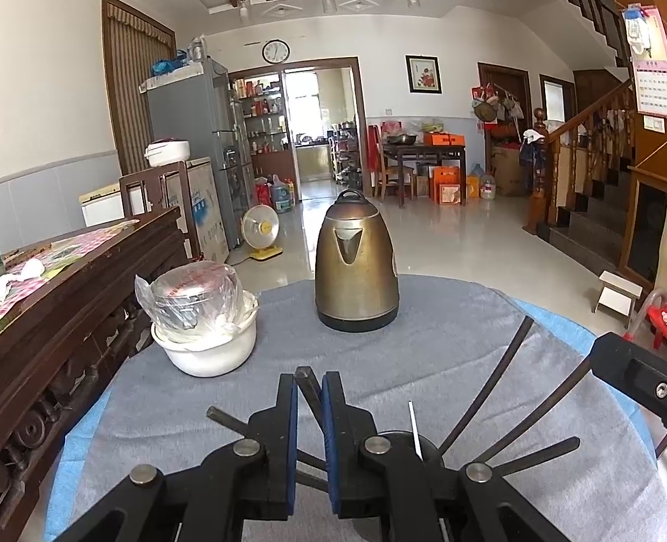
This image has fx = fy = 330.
Point to the round grey-clothed table, then give the depth in m. Answer: [547, 494], 0.24 m
The brass kettle vs point [162, 109], which is nearer the lens? Answer: the brass kettle
Give the pixel coordinates of a dark chopstick. Answer: [305, 376]
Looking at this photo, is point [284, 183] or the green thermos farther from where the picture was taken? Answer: can't see any green thermos
